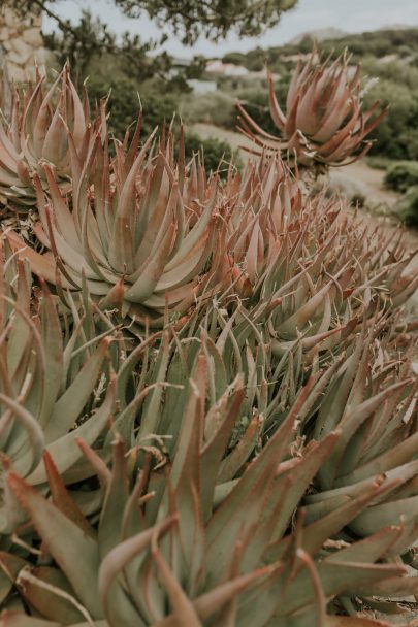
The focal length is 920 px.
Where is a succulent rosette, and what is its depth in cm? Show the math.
Location: (318, 114)
Endpoints: (252, 139), (377, 101)
Span in the image = √((377 − 252)² + (139 − 101)²) = 131 px
Physical span ≈ 46.4 cm
Depth = focal length × physical span / span in the image = 920 × 46.4 / 131 = 325.9 cm
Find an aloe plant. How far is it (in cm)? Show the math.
Location: (131, 231)
Endpoints: (38, 208), (220, 254)
Span in the image = √((220 − 38)² + (254 − 208)²) = 188 px
Physical span ≈ 46.4 cm
Depth = focal length × physical span / span in the image = 920 × 46.4 / 188 = 227.1 cm
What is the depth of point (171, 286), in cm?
226.8
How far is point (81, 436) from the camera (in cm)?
191.2
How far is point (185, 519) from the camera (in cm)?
182.9
